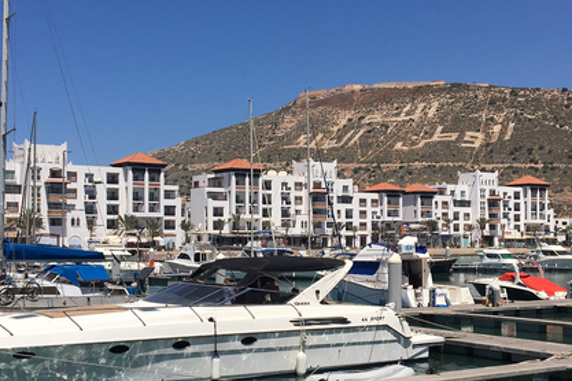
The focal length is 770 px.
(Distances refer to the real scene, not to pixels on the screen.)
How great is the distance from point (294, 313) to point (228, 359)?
232 centimetres

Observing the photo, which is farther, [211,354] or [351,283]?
[351,283]

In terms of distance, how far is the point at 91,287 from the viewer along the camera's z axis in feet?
133

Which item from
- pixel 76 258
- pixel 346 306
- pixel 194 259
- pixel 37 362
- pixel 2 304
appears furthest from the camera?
pixel 194 259

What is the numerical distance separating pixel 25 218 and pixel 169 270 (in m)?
15.0

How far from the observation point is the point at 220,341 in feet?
66.9

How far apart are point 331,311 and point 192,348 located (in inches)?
166

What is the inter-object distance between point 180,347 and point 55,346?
3102 mm

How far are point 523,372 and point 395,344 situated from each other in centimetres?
381

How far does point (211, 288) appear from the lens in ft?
72.6

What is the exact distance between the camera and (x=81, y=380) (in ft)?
62.9

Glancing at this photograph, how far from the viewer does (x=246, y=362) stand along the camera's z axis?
20665mm

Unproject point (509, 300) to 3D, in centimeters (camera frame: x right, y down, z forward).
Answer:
(1257, 622, 4306)

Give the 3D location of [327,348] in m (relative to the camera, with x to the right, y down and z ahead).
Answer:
(1.15, 4.42, 21.47)

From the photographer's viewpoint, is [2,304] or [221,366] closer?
[221,366]

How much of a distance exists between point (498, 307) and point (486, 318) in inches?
168

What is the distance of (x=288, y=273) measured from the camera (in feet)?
76.4

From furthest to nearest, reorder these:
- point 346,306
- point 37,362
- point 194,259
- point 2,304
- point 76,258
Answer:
point 194,259 > point 76,258 > point 2,304 > point 346,306 > point 37,362

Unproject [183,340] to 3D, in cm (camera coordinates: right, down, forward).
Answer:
(-266, 389, 1997)

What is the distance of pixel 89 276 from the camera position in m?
40.4

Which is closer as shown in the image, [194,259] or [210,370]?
[210,370]

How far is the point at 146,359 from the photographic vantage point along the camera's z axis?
1958cm

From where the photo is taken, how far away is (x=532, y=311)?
132 feet
